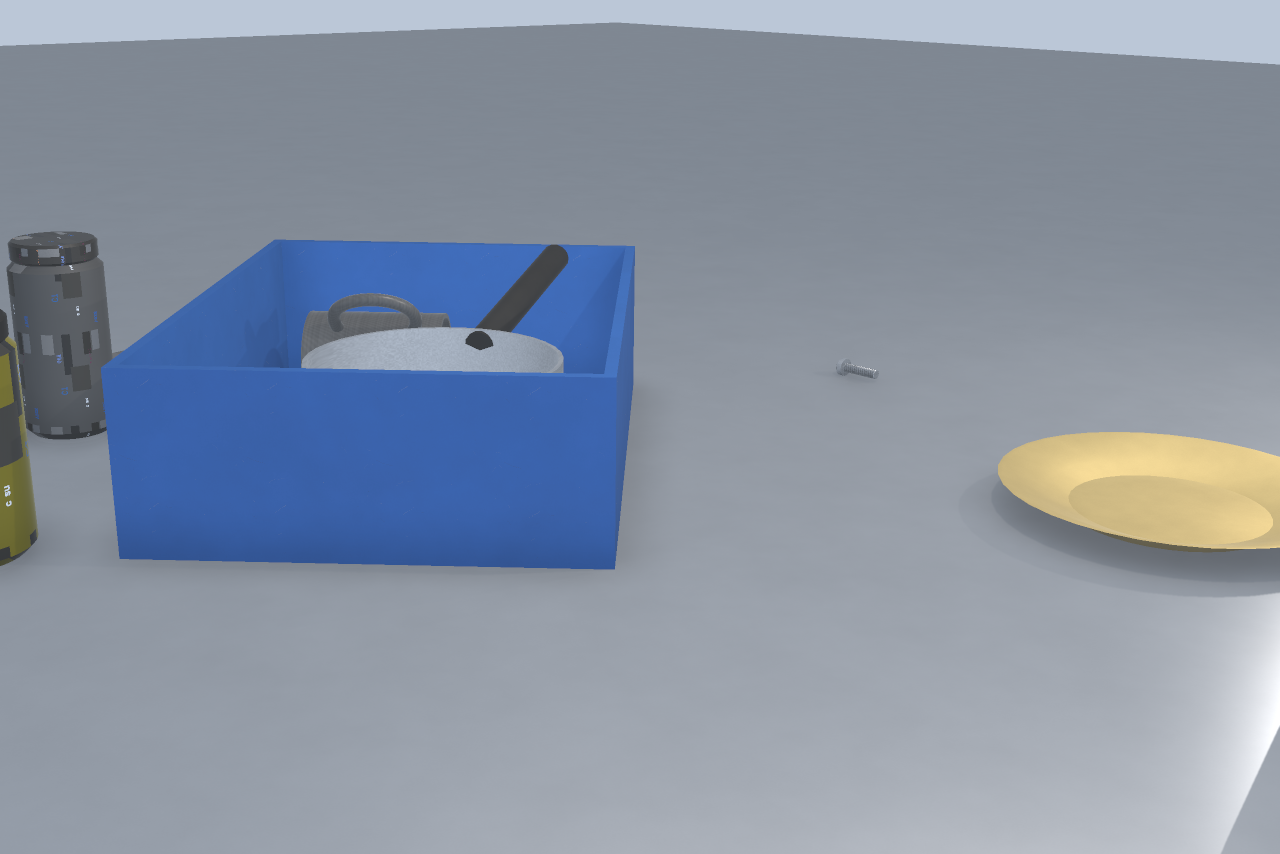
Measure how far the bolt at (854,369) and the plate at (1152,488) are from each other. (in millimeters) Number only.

329

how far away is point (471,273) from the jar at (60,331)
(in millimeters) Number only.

327

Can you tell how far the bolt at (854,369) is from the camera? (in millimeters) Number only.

1318

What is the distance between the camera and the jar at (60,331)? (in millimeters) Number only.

1105

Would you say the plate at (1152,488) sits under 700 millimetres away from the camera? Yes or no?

No.

